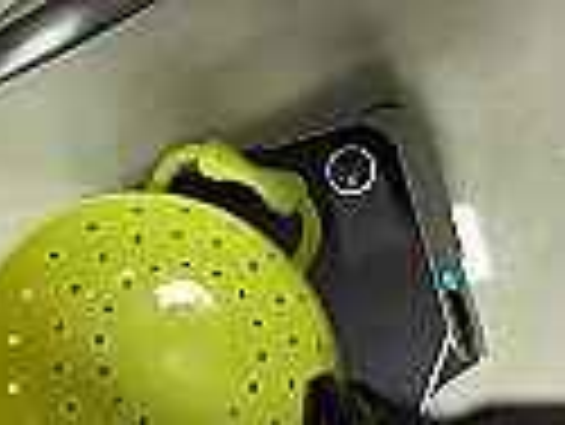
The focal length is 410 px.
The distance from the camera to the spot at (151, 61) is 0.863m.
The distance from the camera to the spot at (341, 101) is 0.727m.
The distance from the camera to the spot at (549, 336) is 0.663m.
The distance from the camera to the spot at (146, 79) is 0.874m.
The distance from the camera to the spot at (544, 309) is 0.659m.
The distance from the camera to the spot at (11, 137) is 1.058m.
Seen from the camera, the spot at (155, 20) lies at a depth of 0.843m.
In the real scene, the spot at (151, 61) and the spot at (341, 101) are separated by 0.424m, point to point.
